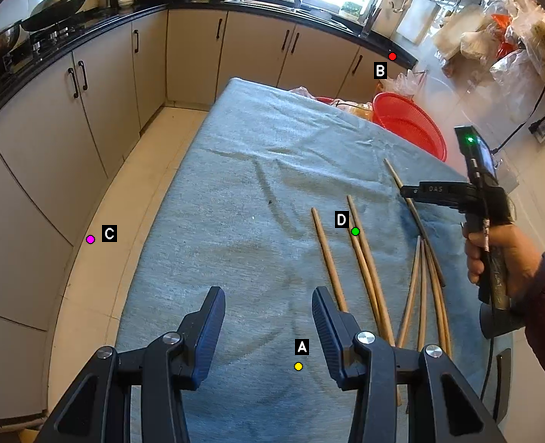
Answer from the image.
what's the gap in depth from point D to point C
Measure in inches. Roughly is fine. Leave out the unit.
22
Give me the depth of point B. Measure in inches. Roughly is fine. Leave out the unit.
37
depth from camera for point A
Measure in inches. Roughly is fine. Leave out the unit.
7
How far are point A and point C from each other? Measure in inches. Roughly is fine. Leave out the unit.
42
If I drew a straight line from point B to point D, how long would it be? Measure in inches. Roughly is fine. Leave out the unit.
51
